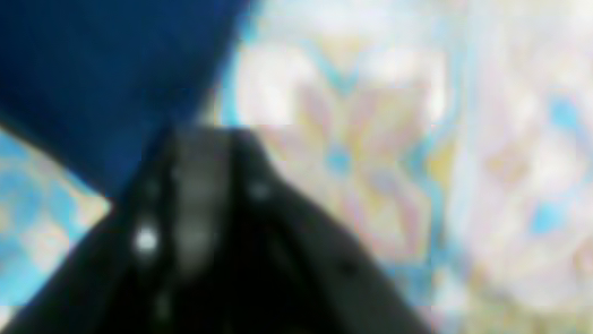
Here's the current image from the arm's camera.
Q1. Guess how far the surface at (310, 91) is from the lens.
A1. 19.7 centimeters

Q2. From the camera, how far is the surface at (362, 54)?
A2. 20.0 centimeters

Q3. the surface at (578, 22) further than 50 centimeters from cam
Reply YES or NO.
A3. NO

